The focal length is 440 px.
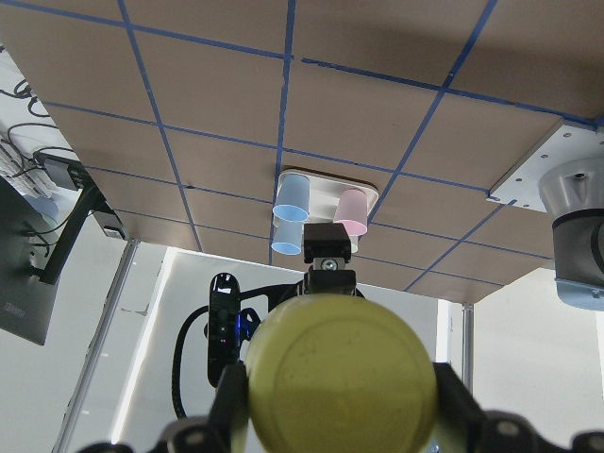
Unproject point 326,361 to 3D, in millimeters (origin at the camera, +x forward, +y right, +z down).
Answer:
(136, 7, 42)

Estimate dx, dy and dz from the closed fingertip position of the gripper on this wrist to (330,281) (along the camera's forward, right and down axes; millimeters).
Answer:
(66, 2, -29)

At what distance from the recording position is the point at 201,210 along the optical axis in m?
1.20

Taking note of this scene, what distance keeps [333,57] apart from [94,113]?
0.51 meters

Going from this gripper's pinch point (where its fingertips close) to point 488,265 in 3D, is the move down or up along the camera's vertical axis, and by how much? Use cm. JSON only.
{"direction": "down", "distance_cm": 5.0}

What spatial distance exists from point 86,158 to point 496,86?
0.89 m

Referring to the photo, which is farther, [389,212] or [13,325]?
[13,325]

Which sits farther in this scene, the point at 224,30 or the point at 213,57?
the point at 213,57

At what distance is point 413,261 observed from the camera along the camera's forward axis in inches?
50.21

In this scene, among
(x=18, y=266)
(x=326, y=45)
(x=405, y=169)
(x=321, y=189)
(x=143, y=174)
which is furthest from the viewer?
(x=18, y=266)

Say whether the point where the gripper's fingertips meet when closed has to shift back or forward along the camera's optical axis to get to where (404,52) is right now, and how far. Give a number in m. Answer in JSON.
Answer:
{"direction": "forward", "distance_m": 0.445}

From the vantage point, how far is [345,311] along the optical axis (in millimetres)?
143

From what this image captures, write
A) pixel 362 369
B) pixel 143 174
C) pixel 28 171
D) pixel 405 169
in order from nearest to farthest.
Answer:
pixel 362 369, pixel 405 169, pixel 143 174, pixel 28 171

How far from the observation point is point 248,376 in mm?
143

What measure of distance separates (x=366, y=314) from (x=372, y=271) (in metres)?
1.28

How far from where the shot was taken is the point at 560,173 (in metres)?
0.76

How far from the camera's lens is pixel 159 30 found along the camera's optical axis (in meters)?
0.64

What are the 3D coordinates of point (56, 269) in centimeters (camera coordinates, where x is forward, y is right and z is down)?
(117.7, -66.6, 11.5)

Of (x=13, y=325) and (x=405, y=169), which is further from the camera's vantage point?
(x=13, y=325)

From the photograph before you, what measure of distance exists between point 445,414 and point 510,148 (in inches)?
28.64

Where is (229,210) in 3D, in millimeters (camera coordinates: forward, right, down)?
(1165, -197, -42)

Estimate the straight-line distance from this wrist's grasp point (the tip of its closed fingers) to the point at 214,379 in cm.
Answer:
19.9

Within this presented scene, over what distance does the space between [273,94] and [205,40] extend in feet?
0.45

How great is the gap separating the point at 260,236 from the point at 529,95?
2.722 ft

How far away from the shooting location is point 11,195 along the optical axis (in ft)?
3.58

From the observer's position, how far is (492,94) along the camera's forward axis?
0.65m

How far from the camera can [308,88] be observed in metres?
0.70
